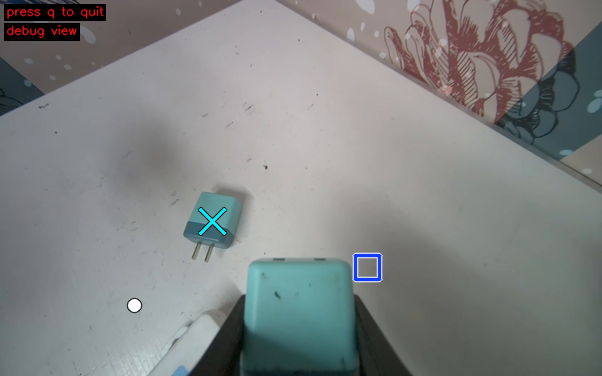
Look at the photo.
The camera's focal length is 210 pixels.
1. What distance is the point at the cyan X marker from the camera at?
20.2 cm
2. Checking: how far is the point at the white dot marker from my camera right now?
19.5 cm
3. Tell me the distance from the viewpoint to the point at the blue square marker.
21.0 cm
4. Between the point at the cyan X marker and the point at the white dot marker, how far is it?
10.1 cm
